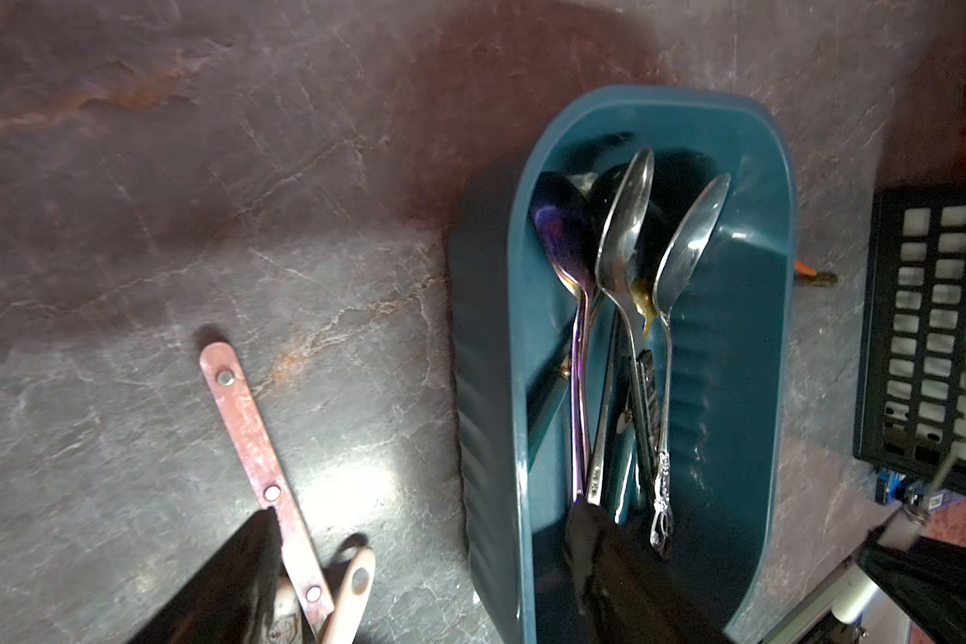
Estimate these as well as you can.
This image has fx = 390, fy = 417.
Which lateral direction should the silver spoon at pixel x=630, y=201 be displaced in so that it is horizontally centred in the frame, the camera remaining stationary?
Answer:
left
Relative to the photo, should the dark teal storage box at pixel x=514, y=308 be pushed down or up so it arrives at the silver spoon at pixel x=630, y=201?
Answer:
up
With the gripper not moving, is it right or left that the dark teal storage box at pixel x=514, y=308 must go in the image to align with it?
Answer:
left
